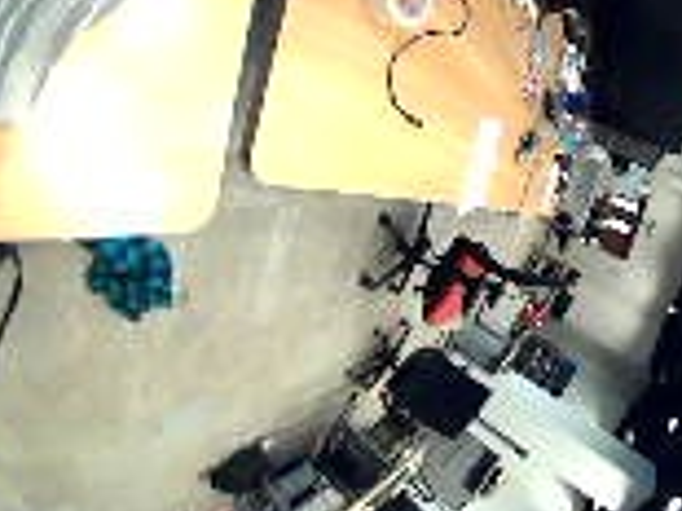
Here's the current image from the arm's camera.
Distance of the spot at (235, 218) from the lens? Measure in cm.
124.6 cm
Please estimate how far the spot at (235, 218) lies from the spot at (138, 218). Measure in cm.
105.8 cm
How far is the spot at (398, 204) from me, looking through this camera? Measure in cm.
206.1 cm
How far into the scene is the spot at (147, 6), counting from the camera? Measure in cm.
16.2 cm
